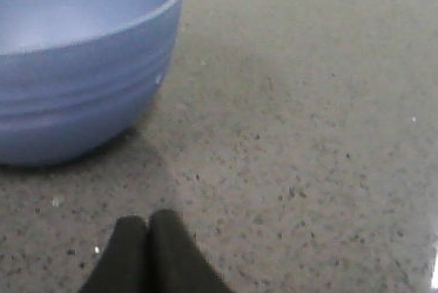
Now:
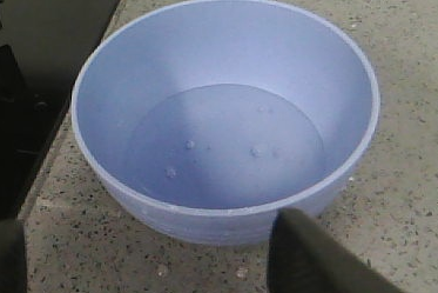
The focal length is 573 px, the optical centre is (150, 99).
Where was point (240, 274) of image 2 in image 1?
[55, 203]
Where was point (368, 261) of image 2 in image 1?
[197, 176]
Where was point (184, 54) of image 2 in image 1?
[2, 14]
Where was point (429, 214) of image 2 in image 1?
[257, 138]
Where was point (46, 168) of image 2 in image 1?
out of view
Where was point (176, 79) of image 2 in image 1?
out of view
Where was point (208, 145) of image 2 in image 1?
hidden
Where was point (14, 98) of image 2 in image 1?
out of view
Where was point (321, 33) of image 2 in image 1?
out of view
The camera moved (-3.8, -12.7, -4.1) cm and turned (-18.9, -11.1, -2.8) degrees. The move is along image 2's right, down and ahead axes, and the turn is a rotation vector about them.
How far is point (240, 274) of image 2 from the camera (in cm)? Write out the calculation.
Same point in image 1: (55, 203)
Lens distortion: small
With the camera's turn undone = (55, 203) rotated by (18.9, 11.1, 2.8) degrees = (168, 10)
Disparity in y = 10 - 274 = -264 px
Pixels from centre = 10 - 99 = -89 px
Depth = (focal length · move down - pixels from centre · move ahead) / disparity = (573 · (-12.7) - (-89) · (-4.1)) / (-264) = (-7277.1 - 364.9) / (-264) = -7642 / (-264) = 28.9 cm
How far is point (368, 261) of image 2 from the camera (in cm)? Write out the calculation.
Same point in image 1: (197, 176)
Lens distortion: small
With the camera's turn undone = (197, 176) rotated by (18.9, 11.1, 2.8) degrees = (315, -11)
Disparity in y = -11 - 261 = -272 px
Pixels from centre = -11 - 99 = -110 px
Depth = (focal length · move down - pixels from centre · move ahead) / disparity = (573 · (-12.7) - (-110) · (-4.1)) / (-272) = (-7277.1 - 451) / (-272) = -7728.1 / (-272) = 28.4 cm
